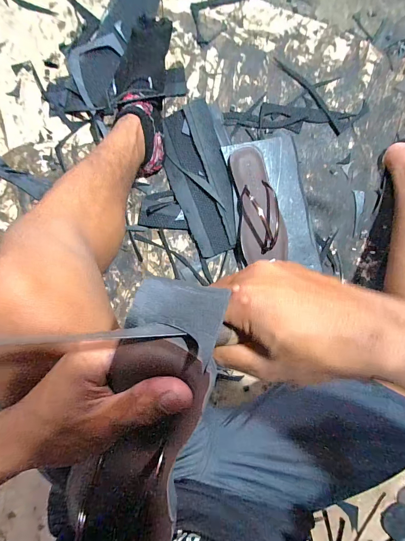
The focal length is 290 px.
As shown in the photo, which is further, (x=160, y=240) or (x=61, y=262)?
(x=160, y=240)

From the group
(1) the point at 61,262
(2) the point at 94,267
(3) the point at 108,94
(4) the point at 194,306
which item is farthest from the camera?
(3) the point at 108,94

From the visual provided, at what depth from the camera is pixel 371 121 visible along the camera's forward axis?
0.56 m

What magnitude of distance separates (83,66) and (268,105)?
0.35 m

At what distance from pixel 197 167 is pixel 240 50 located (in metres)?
0.24

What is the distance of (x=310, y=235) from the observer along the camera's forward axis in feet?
1.83

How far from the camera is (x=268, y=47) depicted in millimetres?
553

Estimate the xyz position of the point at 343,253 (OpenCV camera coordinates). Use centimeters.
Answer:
(28.4, -3.4, 57.4)

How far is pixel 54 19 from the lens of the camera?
1.739ft

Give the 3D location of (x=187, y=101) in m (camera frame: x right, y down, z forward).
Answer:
(-0.029, -0.322, 0.546)

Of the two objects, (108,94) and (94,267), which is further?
(108,94)

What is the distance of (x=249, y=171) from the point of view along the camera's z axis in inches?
20.64

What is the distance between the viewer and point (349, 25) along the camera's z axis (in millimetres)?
570

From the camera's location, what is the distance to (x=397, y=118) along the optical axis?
56.8 centimetres

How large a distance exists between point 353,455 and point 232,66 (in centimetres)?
68.0

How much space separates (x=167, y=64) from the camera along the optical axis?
541mm

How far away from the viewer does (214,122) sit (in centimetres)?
53.5

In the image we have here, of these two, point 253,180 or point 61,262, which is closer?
point 61,262

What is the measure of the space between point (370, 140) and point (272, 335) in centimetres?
57.4

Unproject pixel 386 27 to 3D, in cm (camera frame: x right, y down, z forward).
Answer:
(37.4, -49.3, 57.9)

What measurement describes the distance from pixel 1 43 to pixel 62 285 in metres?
0.58

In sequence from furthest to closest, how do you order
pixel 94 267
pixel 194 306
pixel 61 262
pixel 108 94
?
pixel 108 94 → pixel 94 267 → pixel 61 262 → pixel 194 306

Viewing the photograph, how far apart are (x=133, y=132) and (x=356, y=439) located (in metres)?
0.54
